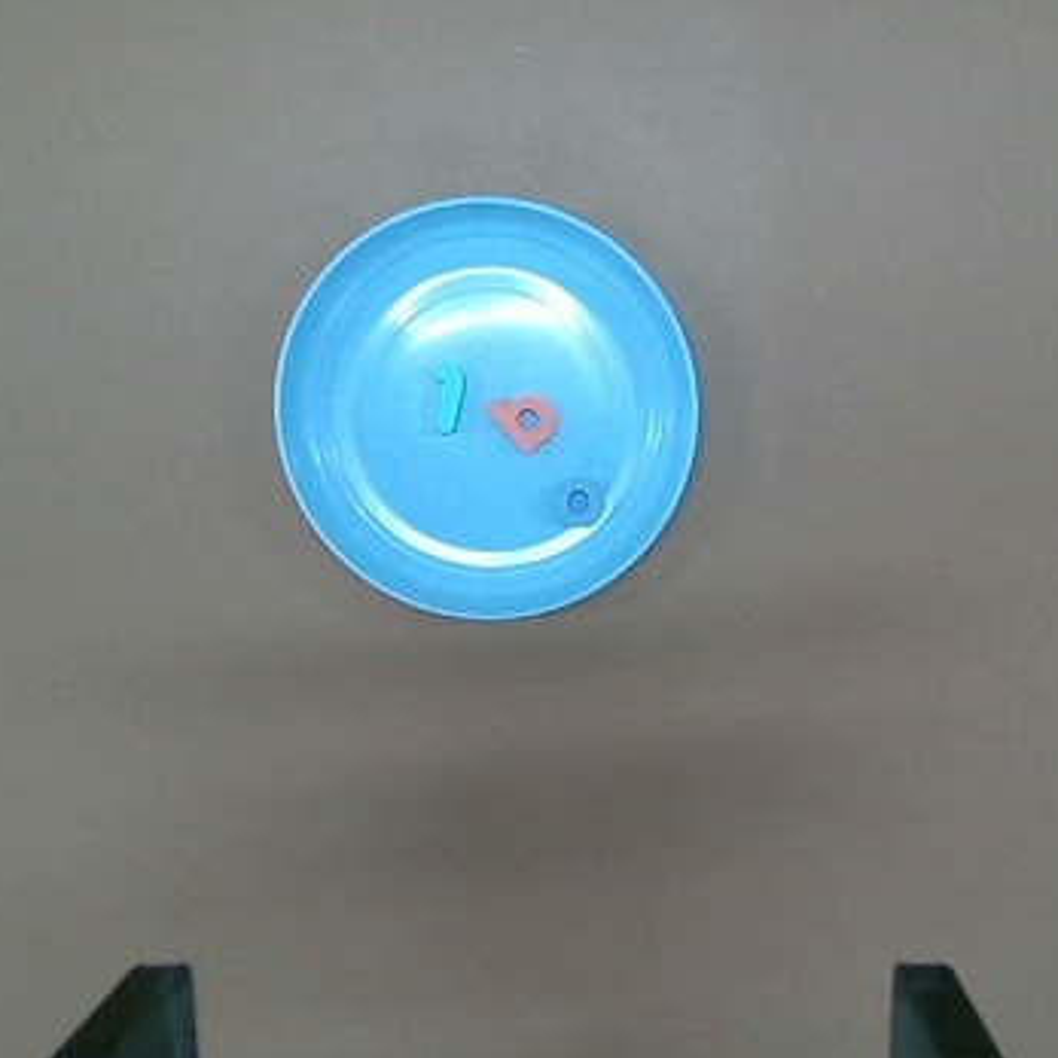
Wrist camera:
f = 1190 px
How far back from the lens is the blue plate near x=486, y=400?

The camera is separated from the blue plate near x=486, y=400 by 570 mm.

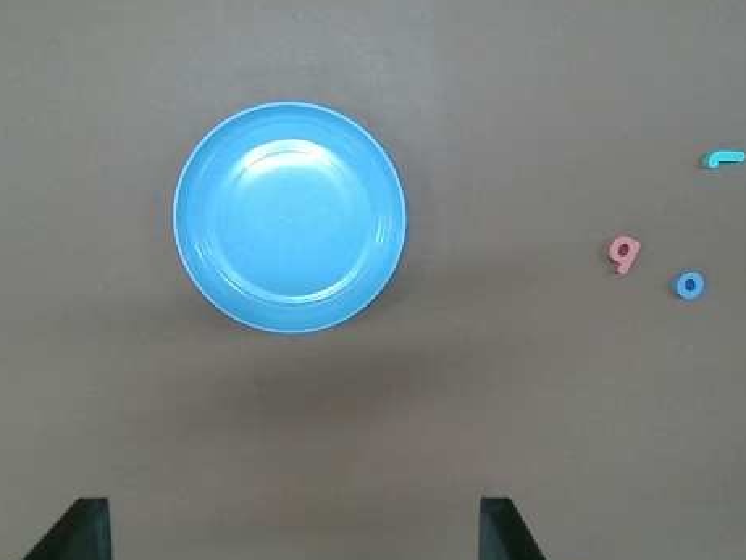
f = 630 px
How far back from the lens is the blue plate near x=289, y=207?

The camera is separated from the blue plate near x=289, y=207 by 548 mm.

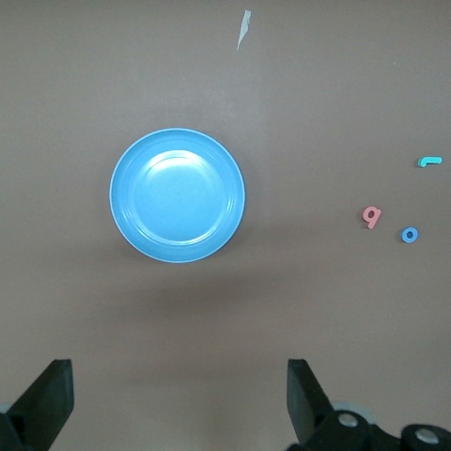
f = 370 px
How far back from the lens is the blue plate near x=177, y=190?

The camera is separated from the blue plate near x=177, y=190 by 548 mm.

